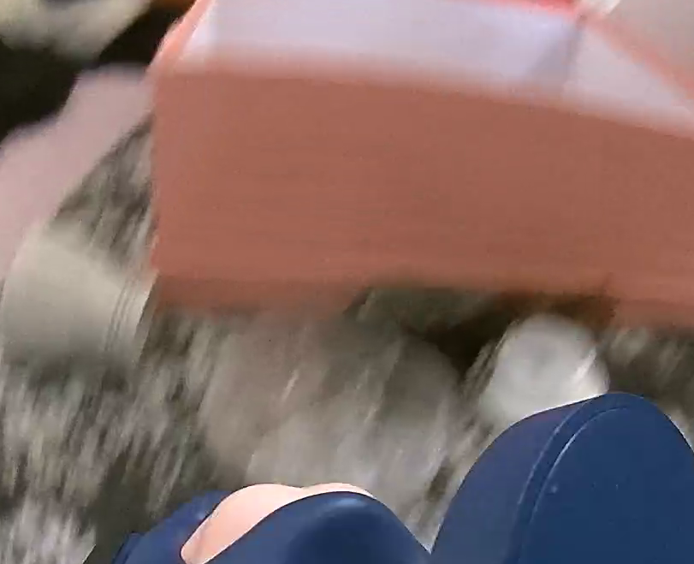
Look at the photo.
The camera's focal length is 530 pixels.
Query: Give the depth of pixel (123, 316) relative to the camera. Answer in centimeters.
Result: Looks like 22.4 cm.
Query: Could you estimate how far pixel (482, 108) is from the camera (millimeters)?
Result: The camera is 225 mm from pixel (482, 108).
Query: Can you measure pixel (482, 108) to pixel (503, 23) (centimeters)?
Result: Around 30.9 cm.
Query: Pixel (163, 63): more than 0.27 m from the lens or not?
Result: No.
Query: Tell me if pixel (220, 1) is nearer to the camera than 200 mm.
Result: No.
